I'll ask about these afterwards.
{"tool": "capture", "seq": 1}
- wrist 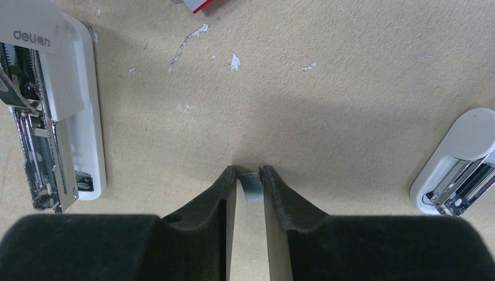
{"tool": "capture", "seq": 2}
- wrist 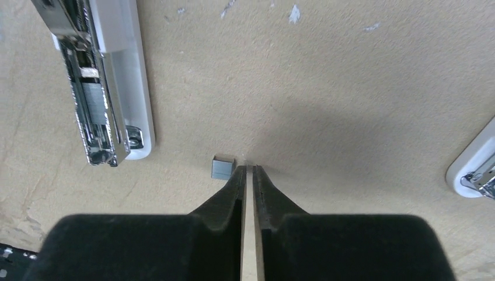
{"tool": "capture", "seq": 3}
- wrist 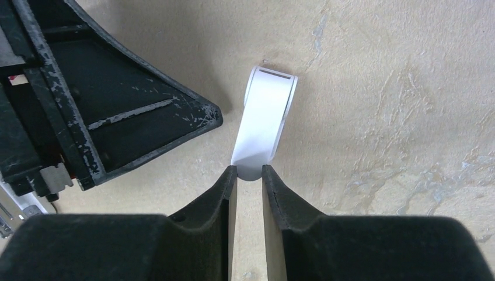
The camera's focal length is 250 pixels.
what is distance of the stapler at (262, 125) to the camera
roughly 5.6 in

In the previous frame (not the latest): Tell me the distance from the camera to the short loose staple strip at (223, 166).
roughly 6.1 in

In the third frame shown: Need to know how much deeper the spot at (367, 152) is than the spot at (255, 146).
roughly 1.1 in

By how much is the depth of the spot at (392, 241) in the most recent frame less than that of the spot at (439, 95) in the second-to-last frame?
3.8 in

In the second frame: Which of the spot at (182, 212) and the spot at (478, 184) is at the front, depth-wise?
the spot at (478, 184)

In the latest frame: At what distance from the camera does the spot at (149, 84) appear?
roughly 5.1 in

